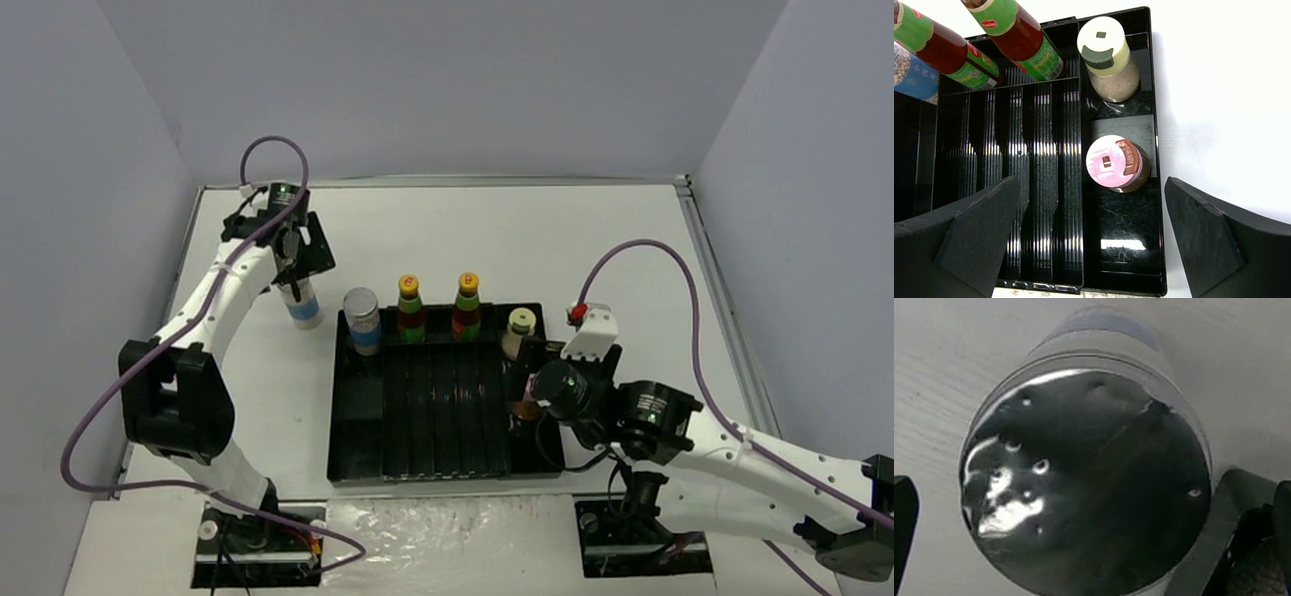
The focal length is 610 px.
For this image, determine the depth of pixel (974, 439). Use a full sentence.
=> From where the picture was taken, pixel (974, 439) is about 5.2 in away.
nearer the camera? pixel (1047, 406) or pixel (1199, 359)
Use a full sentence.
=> Depth-wise, of pixel (1047, 406) and pixel (1199, 359), the nearer is pixel (1047, 406).
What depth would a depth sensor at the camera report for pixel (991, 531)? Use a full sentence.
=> Pixel (991, 531) has a depth from the camera of 5.4 in.
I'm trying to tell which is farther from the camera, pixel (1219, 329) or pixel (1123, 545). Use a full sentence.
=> Of pixel (1219, 329) and pixel (1123, 545), the more remote from the camera is pixel (1219, 329).
